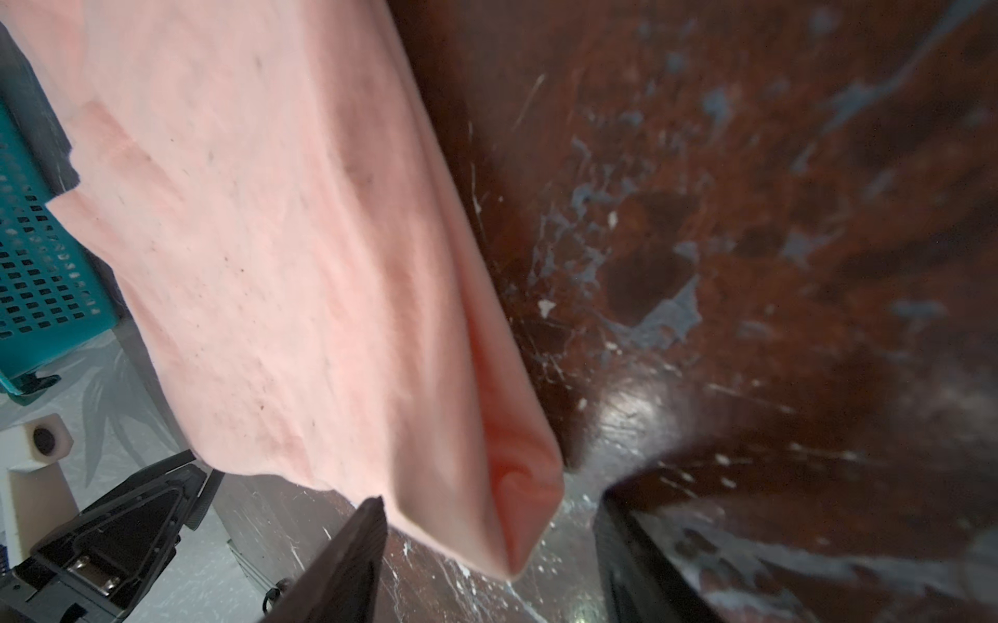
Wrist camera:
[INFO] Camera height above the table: 7 centimeters
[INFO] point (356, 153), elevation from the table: 2 centimeters
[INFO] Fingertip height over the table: 2 centimeters
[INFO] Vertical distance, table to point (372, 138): 2 centimeters
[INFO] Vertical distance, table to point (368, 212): 2 centimeters
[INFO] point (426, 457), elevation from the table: 3 centimeters
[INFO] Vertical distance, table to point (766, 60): 0 centimeters
